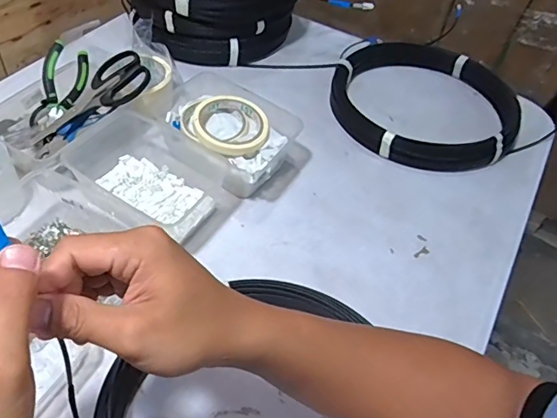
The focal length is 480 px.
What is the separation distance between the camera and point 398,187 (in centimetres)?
65.3

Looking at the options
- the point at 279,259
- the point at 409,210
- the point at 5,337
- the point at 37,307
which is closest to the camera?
the point at 5,337

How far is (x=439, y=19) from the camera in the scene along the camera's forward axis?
1.356 metres

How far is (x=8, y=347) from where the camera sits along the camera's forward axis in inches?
7.92

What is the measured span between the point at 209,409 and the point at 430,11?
1.252 metres

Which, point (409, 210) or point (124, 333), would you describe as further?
point (409, 210)

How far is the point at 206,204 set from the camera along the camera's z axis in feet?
1.915

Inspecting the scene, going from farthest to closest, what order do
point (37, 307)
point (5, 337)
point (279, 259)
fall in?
point (279, 259)
point (37, 307)
point (5, 337)

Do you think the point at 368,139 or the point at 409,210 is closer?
the point at 409,210

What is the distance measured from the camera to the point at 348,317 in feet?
1.551

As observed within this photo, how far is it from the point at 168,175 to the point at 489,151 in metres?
0.431

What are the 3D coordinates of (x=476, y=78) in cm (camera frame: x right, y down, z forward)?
(31.9, -21.0, 80.5)

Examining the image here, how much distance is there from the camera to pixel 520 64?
1.335 m

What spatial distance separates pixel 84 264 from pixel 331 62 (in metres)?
0.633

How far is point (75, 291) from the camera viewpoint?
27.1cm

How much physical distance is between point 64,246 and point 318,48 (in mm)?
698

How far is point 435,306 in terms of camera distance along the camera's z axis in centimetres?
54.0

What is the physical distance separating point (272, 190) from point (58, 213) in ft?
0.864

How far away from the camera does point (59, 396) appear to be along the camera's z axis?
0.432 m

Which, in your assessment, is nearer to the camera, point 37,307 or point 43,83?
point 37,307

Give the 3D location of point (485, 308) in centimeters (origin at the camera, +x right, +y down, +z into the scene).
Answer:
(22.4, 10.8, 53.7)

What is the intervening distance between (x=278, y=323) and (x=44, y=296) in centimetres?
13.8

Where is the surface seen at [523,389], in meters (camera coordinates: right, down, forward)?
(0.179, 0.132, 0.363)
